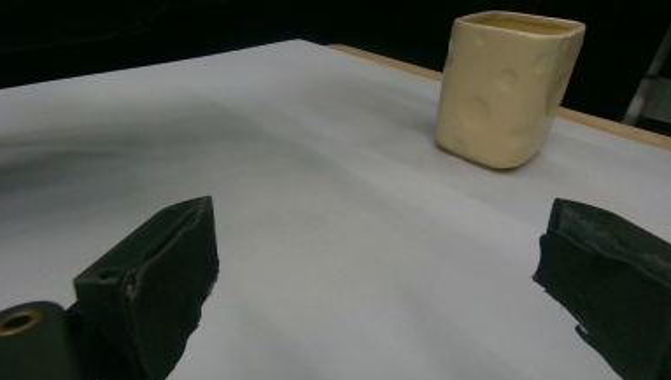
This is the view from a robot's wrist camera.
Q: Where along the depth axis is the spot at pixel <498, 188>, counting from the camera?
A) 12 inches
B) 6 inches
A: A)
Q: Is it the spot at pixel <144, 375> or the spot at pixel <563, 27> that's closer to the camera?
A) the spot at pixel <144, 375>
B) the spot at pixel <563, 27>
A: A)
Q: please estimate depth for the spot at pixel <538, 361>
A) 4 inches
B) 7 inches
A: B)
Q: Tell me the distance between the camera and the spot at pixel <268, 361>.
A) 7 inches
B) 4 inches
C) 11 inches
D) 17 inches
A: A)
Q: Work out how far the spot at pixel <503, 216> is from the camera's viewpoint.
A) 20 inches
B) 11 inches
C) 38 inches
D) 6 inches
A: B)
